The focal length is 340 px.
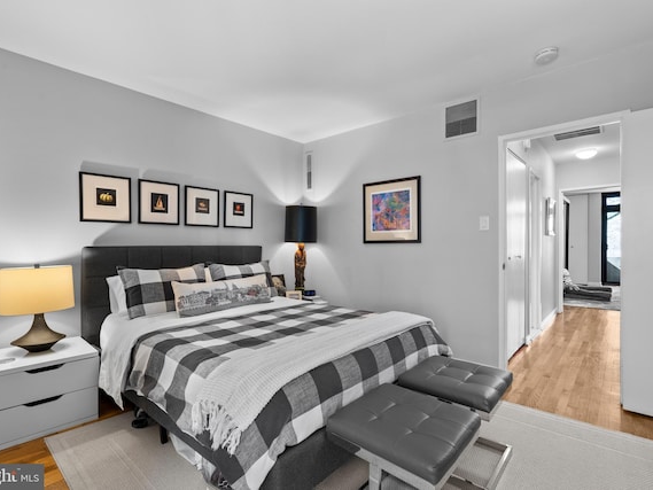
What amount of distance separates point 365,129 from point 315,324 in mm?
2673

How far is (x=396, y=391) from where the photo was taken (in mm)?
1799

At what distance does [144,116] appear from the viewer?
10.6 feet

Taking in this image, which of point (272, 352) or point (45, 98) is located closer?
point (272, 352)

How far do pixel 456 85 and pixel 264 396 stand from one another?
3.04 metres

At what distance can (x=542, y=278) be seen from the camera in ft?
16.2

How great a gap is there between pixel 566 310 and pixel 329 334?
19.3 ft

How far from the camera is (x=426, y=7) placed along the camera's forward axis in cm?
211

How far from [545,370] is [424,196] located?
6.86 ft

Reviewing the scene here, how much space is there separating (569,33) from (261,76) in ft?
7.67

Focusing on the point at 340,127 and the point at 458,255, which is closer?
the point at 458,255

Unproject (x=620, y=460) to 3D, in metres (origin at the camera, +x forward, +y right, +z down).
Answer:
(1.95, 1.69, 1.24)

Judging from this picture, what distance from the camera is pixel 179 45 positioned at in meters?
2.52

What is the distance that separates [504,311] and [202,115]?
361 cm

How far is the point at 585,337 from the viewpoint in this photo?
4370 millimetres

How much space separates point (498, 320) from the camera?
10.4 ft

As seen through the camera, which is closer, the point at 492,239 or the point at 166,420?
the point at 166,420

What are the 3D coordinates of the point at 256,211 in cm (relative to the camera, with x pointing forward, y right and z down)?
(425, -86, -41)

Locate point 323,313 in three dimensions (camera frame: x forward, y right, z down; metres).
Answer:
(2.81, -0.03, 0.56)

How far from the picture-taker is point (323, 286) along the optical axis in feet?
15.2

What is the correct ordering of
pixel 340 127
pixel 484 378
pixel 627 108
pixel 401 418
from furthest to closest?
pixel 340 127 → pixel 627 108 → pixel 484 378 → pixel 401 418

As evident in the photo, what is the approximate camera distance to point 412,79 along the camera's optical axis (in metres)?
3.03

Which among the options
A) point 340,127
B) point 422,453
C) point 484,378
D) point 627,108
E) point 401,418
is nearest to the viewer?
point 422,453
